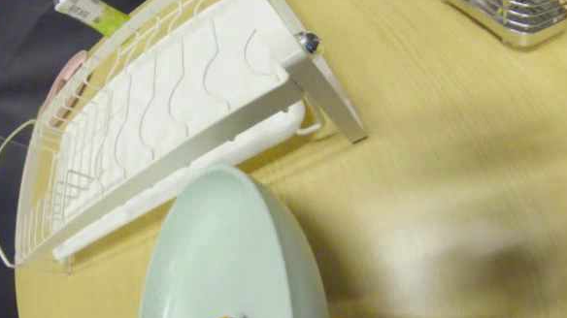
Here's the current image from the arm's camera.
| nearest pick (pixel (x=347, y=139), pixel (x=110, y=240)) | Pixel (x=347, y=139) |
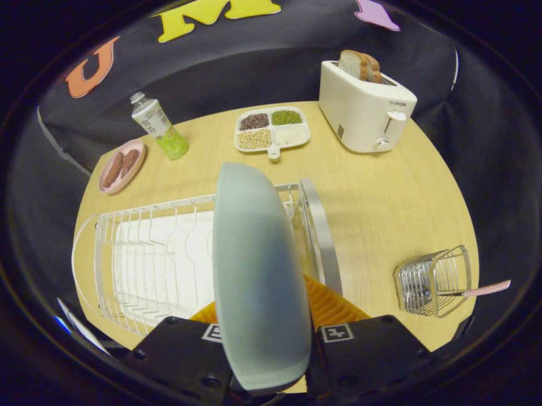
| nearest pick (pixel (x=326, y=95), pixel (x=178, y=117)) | Pixel (x=326, y=95) |
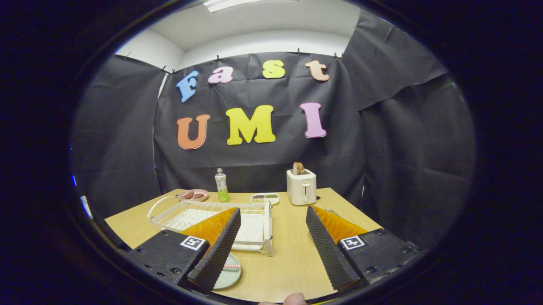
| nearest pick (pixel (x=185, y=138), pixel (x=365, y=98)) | Pixel (x=365, y=98) |
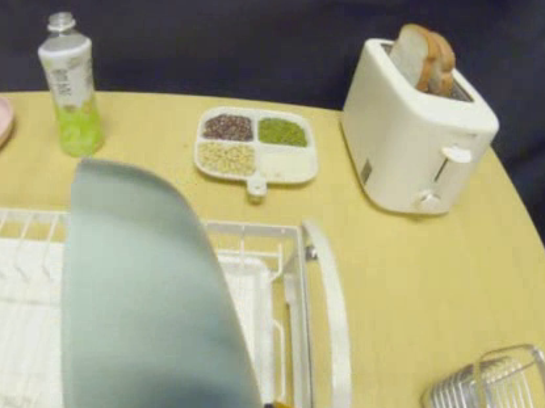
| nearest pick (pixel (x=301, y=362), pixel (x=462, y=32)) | Pixel (x=301, y=362) |
